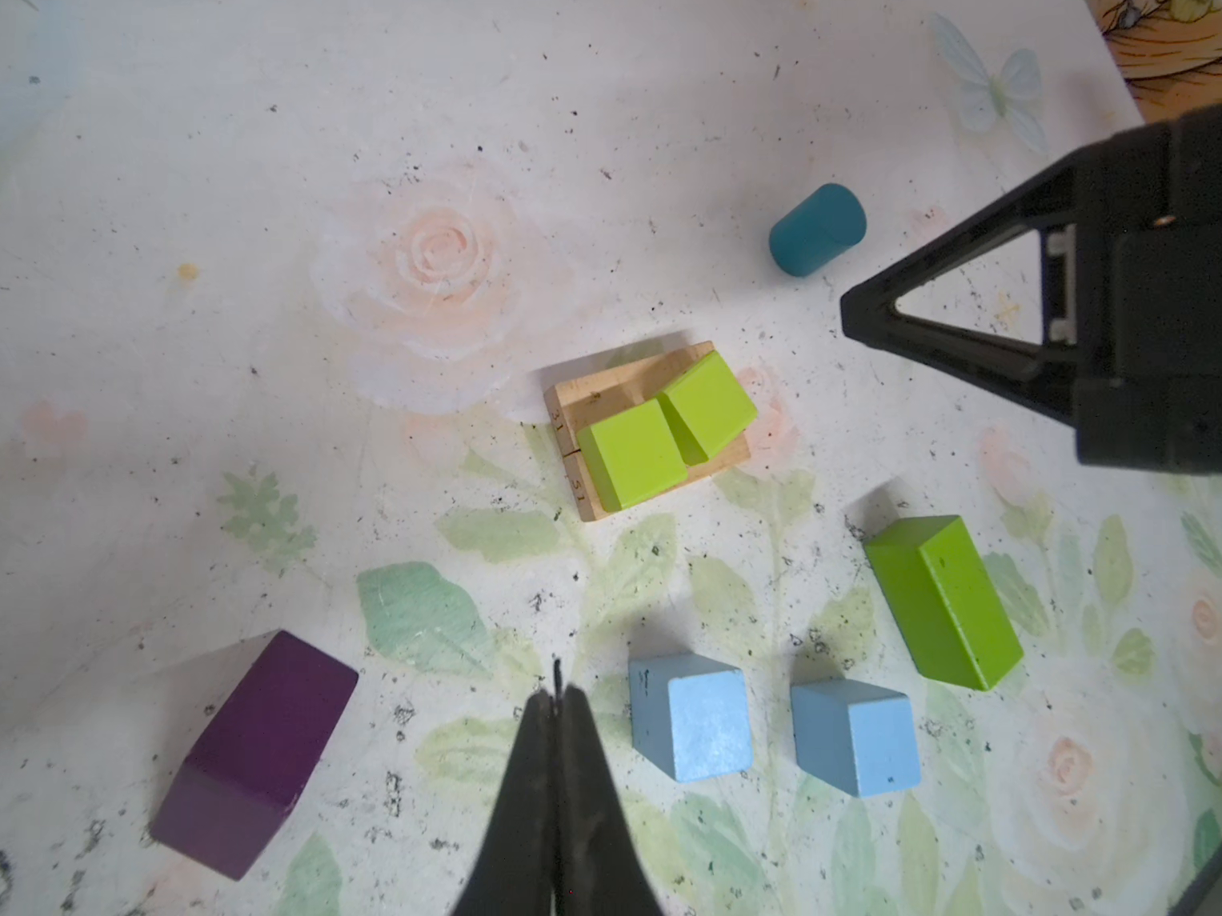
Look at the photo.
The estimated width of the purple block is 0.029 metres.
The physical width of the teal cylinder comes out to 0.027 metres.
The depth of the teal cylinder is 0.242 metres.
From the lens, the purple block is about 0.139 metres away.
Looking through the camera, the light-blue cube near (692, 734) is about 0.176 metres away.
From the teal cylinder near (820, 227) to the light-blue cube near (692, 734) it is 0.202 metres.
